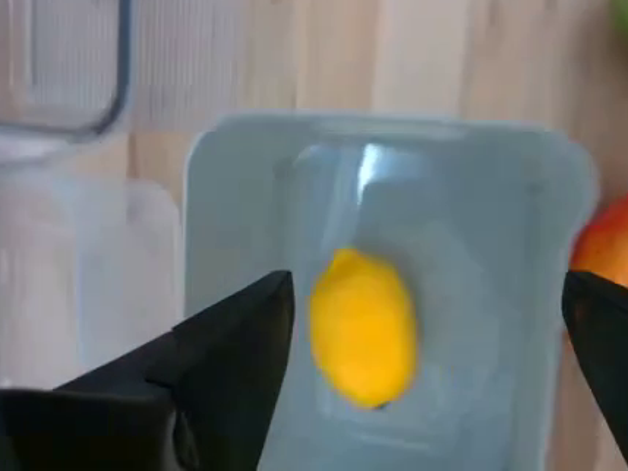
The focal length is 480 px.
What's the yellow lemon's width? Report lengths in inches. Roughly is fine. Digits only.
2
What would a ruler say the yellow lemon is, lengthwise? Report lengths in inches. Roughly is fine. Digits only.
3
